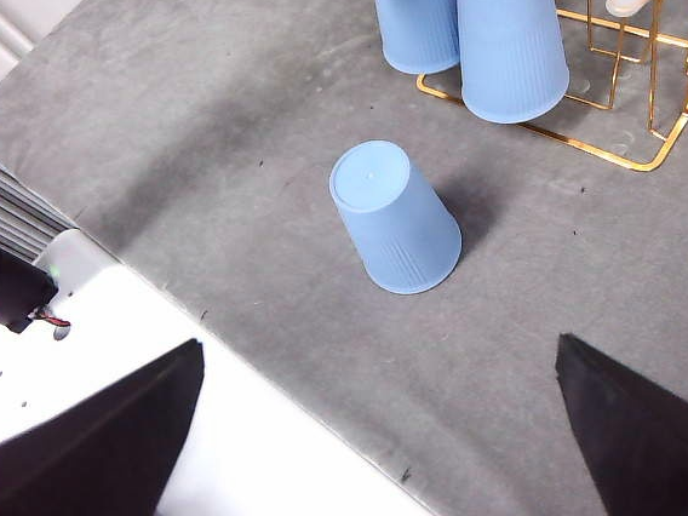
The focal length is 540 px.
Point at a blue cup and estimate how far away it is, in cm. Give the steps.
Location: (407, 238)
Endpoints: (351, 238), (437, 195)
Apparent size = √((437 - 351)² + (238 - 195)²) = 96 px
Physical size ≈ 6.7 cm
Distance = focal length · physical size / apparent size = 540 · 6.7 / 96 = 37.7 cm
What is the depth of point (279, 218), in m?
0.501
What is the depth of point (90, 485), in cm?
8.3
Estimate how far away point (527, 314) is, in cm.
39.1
